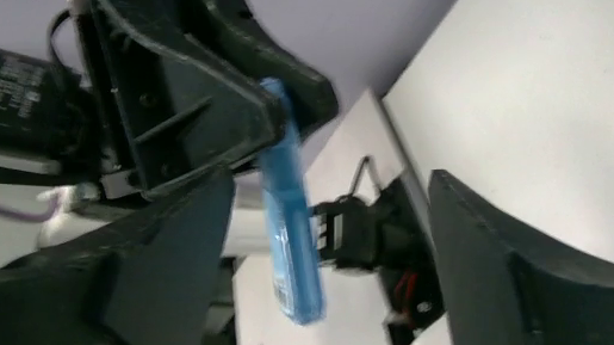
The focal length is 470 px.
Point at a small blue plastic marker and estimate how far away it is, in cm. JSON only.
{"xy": [297, 283], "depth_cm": 14.8}
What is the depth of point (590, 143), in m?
0.452
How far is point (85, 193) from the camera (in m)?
0.302
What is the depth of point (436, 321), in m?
0.551
